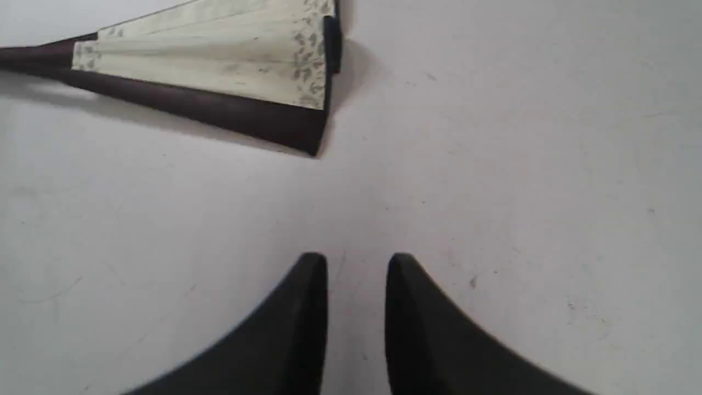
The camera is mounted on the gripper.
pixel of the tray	not in view
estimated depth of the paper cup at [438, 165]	can't see any paper cup
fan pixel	[208, 61]
